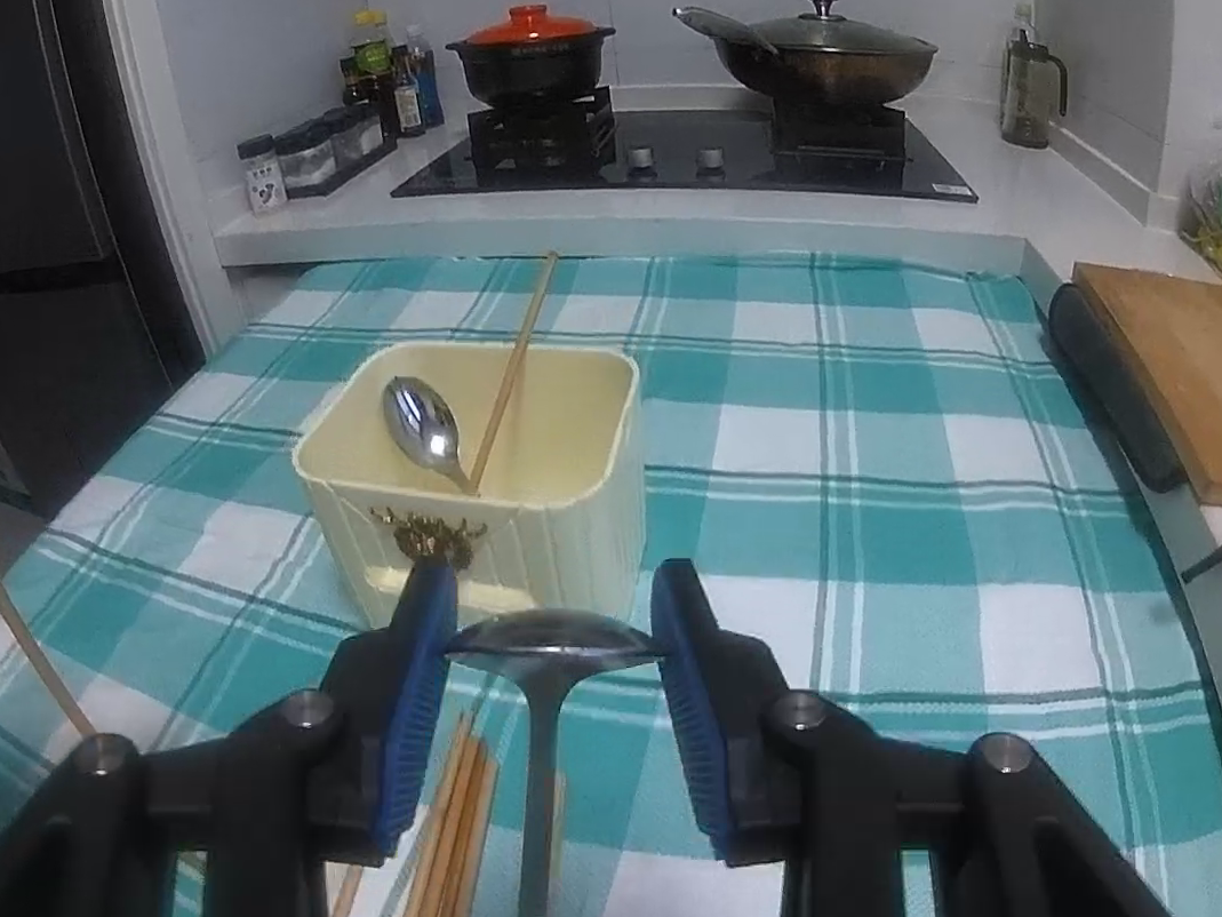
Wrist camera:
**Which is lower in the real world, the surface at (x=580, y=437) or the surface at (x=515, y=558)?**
surface at (x=580, y=437)

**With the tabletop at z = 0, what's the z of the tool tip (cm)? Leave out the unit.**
21.9

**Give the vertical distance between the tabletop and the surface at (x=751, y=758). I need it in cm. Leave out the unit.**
24.3

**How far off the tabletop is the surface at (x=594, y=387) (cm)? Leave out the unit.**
10.1

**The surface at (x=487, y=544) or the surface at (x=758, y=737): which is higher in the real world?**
surface at (x=758, y=737)

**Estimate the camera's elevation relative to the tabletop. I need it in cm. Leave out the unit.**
32.1

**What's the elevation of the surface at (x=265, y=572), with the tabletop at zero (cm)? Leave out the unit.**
0.0

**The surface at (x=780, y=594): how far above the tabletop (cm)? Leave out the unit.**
0.0

